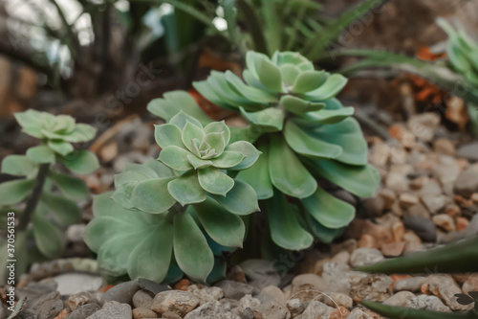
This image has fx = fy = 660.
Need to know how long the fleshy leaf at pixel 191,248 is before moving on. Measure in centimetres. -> 6.0 centimetres
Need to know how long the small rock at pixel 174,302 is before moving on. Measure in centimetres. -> 3.8 centimetres
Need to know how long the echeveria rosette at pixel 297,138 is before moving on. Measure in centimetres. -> 18.8 centimetres
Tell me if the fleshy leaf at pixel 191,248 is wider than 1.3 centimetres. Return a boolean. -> true
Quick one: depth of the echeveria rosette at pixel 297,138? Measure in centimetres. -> 62.8 centimetres
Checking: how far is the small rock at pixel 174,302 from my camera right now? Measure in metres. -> 0.522 metres
